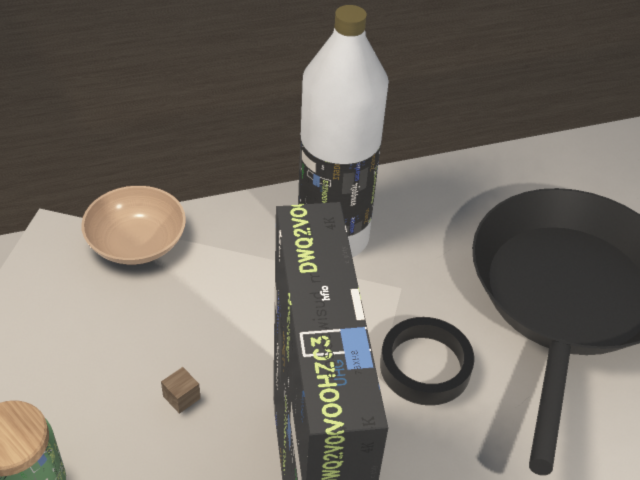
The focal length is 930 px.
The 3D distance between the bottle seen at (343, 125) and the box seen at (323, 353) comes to 0.353 m.
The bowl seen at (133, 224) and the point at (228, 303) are 0.166 m apart.
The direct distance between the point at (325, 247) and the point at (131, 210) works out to 0.467 m.
